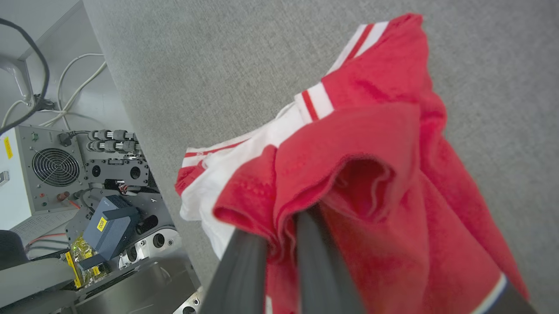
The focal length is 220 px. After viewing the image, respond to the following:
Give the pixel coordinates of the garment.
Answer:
(379, 144)

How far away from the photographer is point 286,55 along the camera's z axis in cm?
14.6

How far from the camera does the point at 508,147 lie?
112 mm

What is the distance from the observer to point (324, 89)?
13.2 cm

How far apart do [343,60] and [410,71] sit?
0.039 metres

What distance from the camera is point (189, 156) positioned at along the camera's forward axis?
0.164 metres

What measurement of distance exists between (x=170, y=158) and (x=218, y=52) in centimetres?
9.0

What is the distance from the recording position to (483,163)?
0.373ft

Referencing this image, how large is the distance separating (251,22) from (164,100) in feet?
0.302

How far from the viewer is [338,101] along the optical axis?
129mm

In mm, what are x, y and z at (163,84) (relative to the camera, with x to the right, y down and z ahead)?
(-94, -57, 174)

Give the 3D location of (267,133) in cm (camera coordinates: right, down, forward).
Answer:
(-0.8, -1.3, 14.3)

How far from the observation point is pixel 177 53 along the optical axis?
171mm

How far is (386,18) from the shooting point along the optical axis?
0.132m

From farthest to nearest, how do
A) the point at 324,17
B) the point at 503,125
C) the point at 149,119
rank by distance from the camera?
the point at 149,119
the point at 324,17
the point at 503,125

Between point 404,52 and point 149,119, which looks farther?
point 149,119

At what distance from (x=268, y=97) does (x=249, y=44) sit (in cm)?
4.3
